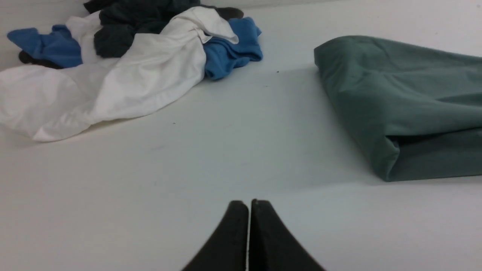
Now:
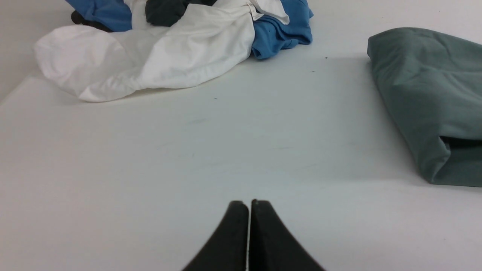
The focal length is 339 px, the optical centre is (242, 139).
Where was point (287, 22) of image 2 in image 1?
[236, 42]
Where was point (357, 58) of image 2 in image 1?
[307, 69]
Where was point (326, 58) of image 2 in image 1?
[278, 71]
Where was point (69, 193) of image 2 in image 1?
[28, 239]
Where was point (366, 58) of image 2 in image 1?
[315, 67]
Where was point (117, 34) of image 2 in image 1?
[67, 70]
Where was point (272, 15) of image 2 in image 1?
[221, 36]
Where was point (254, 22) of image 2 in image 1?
[204, 44]
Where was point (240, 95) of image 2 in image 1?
[198, 117]
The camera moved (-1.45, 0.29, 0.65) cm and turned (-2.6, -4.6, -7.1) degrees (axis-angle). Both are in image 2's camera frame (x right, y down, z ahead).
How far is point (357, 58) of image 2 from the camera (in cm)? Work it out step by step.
Same point in image 1: (307, 69)
Lens distortion: small
With the camera's turn undone = (307, 69) rotated by (2.6, 4.6, 7.1) degrees = (346, 62)
Disparity in x = 346 − 357 = -11 px
Pixels from centre = 346 − 242 = 104 px
Depth = (focal length × move right − pixels from centre × move ahead) / disparity = (339 × (-1.45) − 104 × 0.65) / (-11) = (-491.55 − 67.6) / (-11) = -559.15 / (-11) = 50.8 cm
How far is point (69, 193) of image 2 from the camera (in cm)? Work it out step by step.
Same point in image 1: (28, 239)
Lens distortion: small
With the camera's turn undone = (28, 239) rotated by (2.6, 4.6, 7.1) degrees = (57, 194)
Disparity in x = 57 − 69 = -12 px
Pixels from centre = 57 − 242 = -185 px
Depth = (focal length × move right − pixels from centre × move ahead) / disparity = (339 × (-1.45) − (-185) × 0.65) / (-12) = (-491.55 − (-120.25)) / (-12) = -371.3 / (-12) = 30.9 cm
